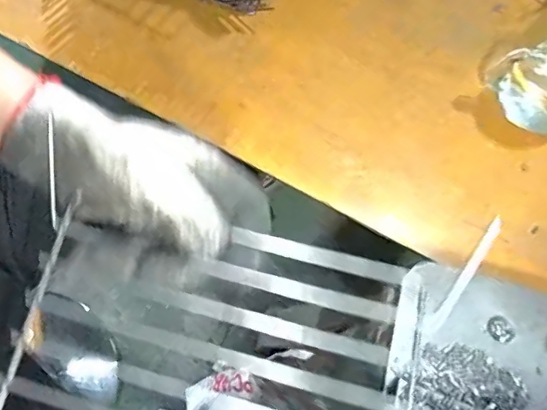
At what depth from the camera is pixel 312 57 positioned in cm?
59.7

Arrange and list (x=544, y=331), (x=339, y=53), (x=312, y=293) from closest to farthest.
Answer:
1. (x=312, y=293)
2. (x=544, y=331)
3. (x=339, y=53)

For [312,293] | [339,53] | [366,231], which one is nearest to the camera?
[312,293]

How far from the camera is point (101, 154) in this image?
9.46 inches

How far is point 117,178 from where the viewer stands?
0.238m

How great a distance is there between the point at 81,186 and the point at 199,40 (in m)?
0.370

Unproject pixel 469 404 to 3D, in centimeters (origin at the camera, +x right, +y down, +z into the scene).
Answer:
(13.8, 14.7, 41.9)

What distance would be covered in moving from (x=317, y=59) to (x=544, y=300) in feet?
1.047

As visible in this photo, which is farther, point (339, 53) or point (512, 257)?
point (339, 53)

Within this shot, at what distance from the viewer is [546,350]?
17.87 inches

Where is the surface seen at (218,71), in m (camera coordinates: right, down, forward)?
(-0.064, -0.150, 0.570)

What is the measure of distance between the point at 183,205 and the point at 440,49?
47.5 cm

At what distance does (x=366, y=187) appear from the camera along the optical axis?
1.807 ft

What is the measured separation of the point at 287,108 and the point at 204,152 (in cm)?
31.8

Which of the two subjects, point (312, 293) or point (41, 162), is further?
point (312, 293)

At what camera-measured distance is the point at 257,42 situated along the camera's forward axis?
593 millimetres

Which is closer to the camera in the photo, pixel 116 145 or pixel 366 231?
pixel 116 145

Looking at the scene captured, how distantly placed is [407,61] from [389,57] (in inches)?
0.82

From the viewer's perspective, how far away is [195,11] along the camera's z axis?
589 mm

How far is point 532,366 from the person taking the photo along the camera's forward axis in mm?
446

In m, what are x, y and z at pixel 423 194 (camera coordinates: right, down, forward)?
(0.144, -0.011, 0.561)

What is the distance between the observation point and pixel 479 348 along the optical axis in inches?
17.54

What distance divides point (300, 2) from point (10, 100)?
45.0 centimetres
